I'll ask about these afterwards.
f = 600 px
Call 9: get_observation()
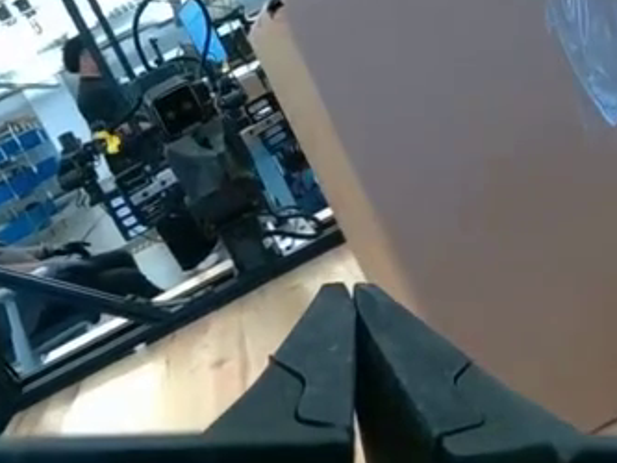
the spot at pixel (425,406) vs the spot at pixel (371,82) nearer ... the spot at pixel (425,406)
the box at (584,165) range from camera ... 271 mm
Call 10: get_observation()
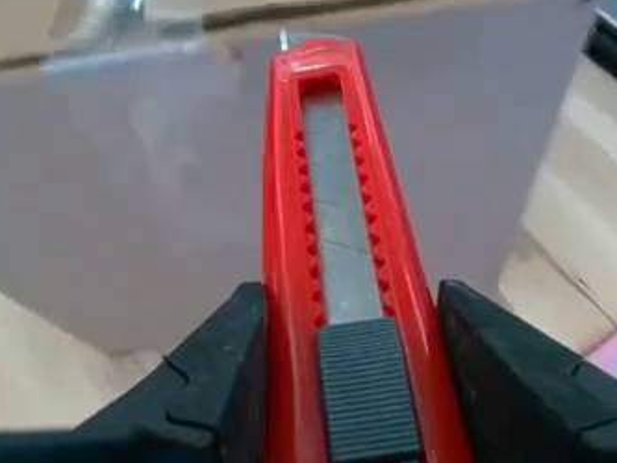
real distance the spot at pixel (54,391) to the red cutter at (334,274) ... 368 mm
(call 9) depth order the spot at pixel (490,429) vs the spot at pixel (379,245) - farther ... the spot at pixel (379,245)
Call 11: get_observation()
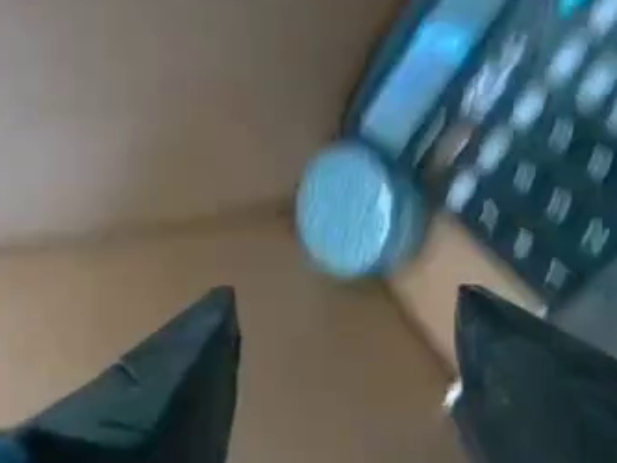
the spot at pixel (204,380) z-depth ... 76 mm
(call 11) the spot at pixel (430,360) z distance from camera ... 301 mm
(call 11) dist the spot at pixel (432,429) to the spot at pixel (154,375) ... 234 mm
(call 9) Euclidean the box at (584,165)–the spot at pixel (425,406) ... 237 mm
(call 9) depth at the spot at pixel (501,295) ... 282 mm
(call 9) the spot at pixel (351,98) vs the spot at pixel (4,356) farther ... the spot at pixel (4,356)
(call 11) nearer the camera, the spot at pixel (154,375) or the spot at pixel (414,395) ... the spot at pixel (154,375)
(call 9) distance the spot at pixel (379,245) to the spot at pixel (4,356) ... 677 mm
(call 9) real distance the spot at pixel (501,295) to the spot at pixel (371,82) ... 116 mm
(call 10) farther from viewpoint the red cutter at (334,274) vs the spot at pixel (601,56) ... the spot at pixel (601,56)
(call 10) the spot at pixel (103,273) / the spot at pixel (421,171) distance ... 159 mm
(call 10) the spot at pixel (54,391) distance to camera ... 407 mm
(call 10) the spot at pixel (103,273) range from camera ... 288 mm
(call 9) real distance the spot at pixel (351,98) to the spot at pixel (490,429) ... 203 mm
